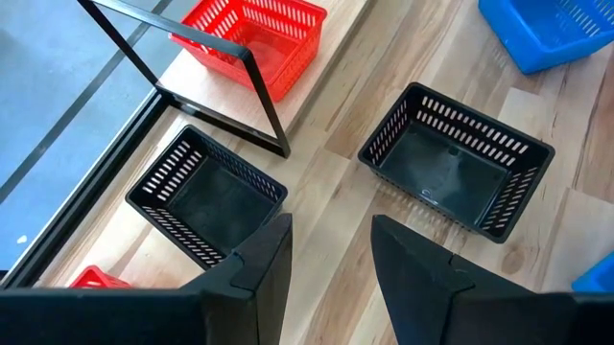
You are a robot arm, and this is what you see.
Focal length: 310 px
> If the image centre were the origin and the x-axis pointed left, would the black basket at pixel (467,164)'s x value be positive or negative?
Negative
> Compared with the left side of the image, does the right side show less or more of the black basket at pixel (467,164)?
More
